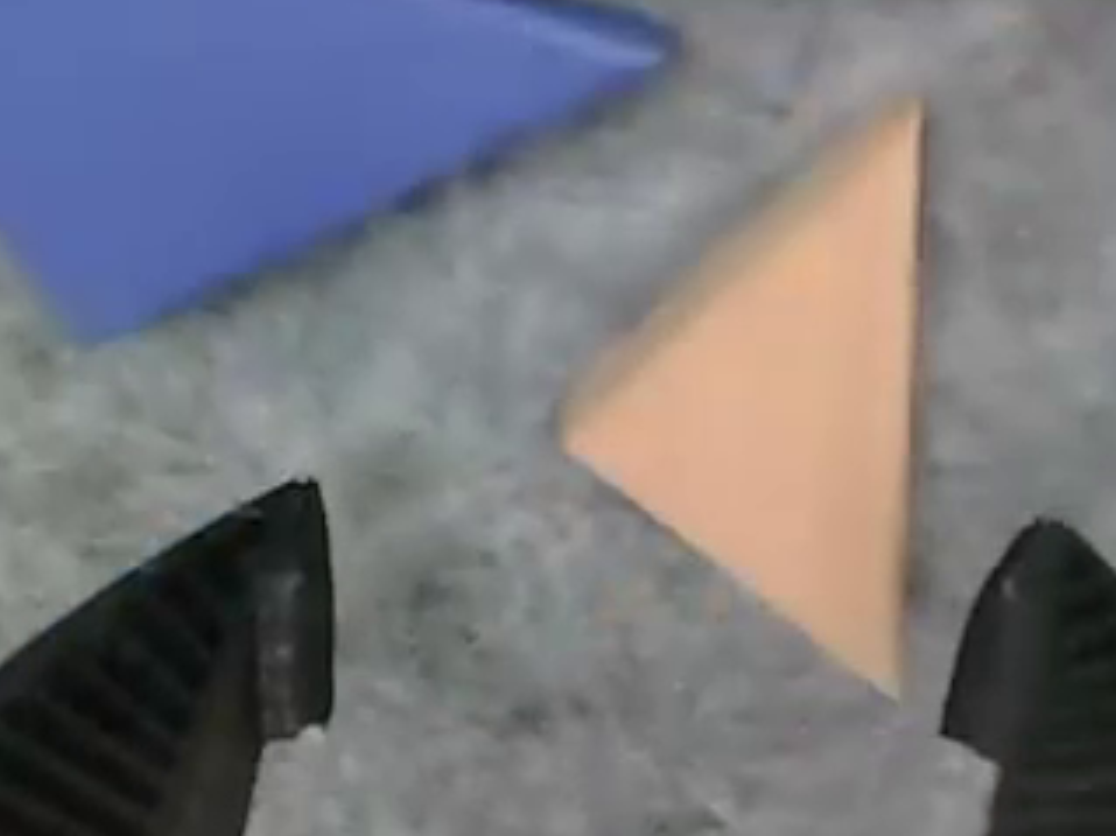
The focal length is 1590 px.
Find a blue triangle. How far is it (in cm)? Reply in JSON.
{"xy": [138, 99], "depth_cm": 11.2}
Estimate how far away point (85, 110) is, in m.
0.112
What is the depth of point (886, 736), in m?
0.146
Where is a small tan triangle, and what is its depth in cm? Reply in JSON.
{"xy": [788, 393], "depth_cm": 12.3}
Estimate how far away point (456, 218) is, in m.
0.124
